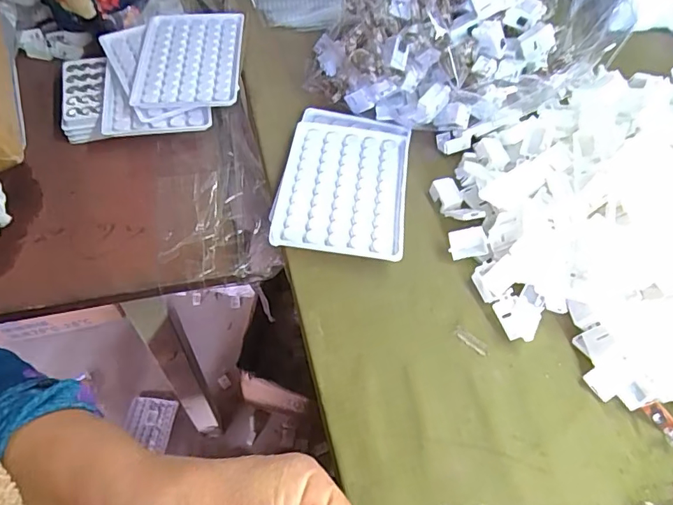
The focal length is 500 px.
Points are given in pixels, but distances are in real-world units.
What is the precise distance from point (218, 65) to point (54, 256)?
0.22 m

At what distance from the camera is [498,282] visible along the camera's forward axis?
344mm

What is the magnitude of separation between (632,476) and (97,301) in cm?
38.1

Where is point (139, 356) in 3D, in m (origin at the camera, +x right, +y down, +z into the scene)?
(-0.464, 0.243, 1.164)

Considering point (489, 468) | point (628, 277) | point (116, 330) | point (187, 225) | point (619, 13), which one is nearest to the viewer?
point (489, 468)

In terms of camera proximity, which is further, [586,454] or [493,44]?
[493,44]

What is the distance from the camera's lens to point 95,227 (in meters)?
0.40

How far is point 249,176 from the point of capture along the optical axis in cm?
43.8

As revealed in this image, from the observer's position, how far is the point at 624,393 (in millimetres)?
312

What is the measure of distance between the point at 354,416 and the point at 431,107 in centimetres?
23.5

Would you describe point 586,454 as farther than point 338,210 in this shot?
No

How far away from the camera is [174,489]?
212 millimetres

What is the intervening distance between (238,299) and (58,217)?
0.76m

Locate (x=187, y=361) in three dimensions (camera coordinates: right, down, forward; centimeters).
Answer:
(-21.0, 15.3, 69.8)

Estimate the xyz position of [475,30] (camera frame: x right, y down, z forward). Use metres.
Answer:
(0.106, -0.169, 0.379)

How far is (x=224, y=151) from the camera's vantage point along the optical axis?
448 millimetres

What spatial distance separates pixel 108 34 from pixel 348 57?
0.825 ft

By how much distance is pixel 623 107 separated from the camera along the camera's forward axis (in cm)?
39.6

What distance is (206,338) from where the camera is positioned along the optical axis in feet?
3.76

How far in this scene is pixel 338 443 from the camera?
0.29 meters

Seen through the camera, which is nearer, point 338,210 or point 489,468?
point 489,468

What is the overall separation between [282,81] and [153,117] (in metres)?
0.12

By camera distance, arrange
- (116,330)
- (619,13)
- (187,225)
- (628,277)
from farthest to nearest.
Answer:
(116,330) → (619,13) → (187,225) → (628,277)
